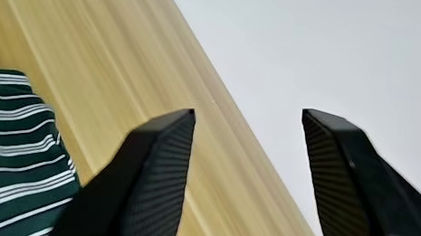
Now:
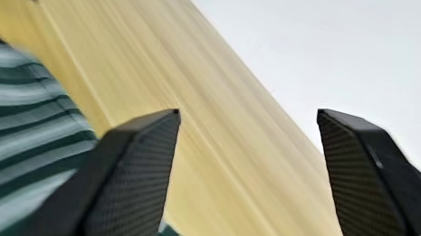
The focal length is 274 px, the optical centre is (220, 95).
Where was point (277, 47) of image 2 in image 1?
[208, 14]
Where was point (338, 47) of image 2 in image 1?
[256, 24]
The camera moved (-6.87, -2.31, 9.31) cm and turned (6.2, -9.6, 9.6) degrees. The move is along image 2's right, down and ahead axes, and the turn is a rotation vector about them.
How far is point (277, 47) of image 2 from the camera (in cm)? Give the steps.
Match in image 1: (208, 14)
Lens distortion: small
Without the rotation = (208, 14) rotated by (-6.2, 9.6, -9.6) degrees = (243, 44)
Shift in x = 243 - 277 = -34 px
Pixels from centre = 243 - 220 = 23 px
Depth = (focal length * move right - pixels from centre * move ahead) / shift = (274 * (-6.87) - 23 * 9.31) / (-34) = (-1882.38 - 214.13) / (-34) = -2096.51 / (-34) = 61.7 cm
